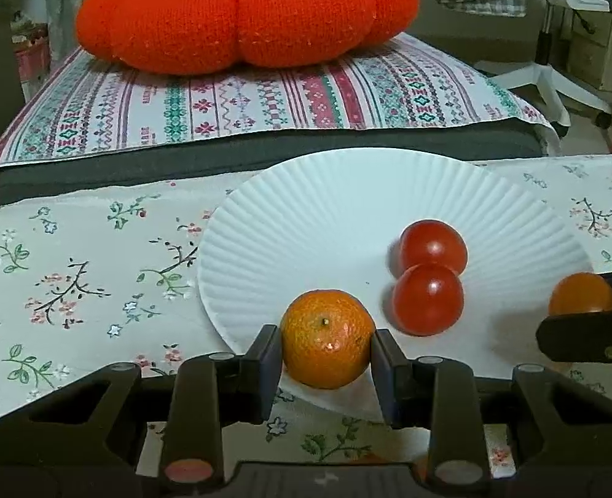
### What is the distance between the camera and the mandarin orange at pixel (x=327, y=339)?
About 14.7 cm.

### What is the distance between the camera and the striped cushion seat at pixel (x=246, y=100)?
About 37.2 cm.

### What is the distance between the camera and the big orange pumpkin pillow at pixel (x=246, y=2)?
About 32.9 cm.

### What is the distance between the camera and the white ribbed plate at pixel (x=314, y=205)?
About 28.9 cm.

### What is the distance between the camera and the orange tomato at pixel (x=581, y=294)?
About 15.4 cm.

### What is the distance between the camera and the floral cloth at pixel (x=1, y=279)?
About 25.1 cm.

